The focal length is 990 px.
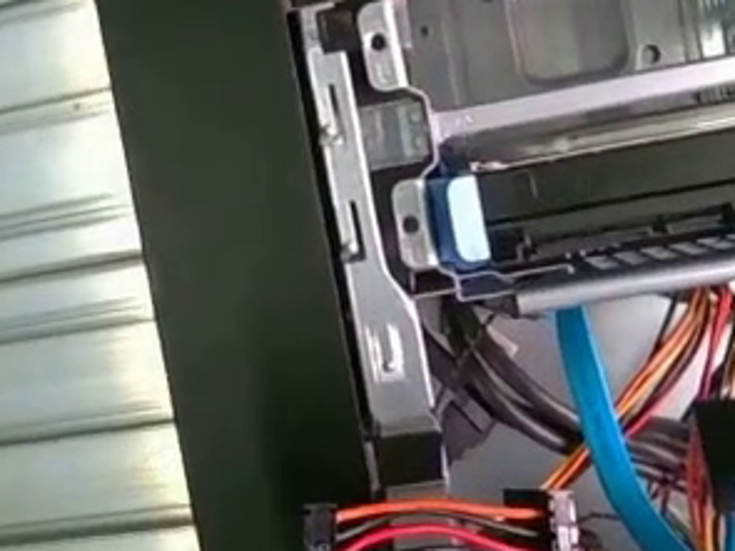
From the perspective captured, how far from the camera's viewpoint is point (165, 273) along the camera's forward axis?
0.607 feet

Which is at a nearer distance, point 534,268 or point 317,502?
point 317,502

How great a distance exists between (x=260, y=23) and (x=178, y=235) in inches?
1.67

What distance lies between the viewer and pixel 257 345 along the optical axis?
0.186m

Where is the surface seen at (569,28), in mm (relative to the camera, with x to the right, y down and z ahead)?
(67, -84, 343)

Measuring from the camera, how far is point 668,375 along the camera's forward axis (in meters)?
0.290

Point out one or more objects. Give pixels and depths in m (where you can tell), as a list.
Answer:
- PC case [198,233]: 0.184 m
- red-yellow cables [457,549]
- grey drive cage [569,18]: 0.342 m

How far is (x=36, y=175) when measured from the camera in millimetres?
361

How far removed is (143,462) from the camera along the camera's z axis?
37.3cm

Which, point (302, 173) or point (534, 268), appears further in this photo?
point (534, 268)

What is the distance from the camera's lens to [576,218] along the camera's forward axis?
200 mm

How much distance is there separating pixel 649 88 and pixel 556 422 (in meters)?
0.119

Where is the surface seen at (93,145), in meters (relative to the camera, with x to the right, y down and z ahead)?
(-0.103, -0.049, 0.360)

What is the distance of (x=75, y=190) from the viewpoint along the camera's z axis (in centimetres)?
36.2

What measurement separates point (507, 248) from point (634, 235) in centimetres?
2.4

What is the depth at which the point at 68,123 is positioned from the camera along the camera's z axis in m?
0.359

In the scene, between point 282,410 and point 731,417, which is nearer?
point 731,417
